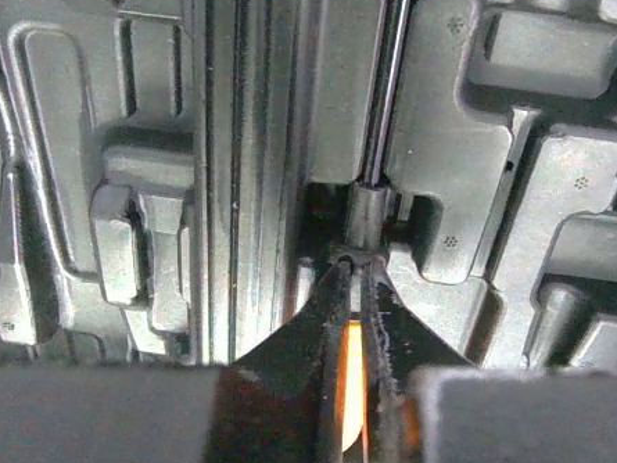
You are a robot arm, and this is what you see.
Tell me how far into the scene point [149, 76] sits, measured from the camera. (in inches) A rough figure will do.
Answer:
5 in
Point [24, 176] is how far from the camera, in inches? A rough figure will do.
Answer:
6 in
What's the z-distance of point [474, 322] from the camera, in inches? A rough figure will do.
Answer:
6 in
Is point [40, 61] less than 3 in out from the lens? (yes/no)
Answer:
no
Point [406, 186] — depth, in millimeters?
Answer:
131 mm
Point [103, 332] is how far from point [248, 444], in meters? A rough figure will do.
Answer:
0.15 m
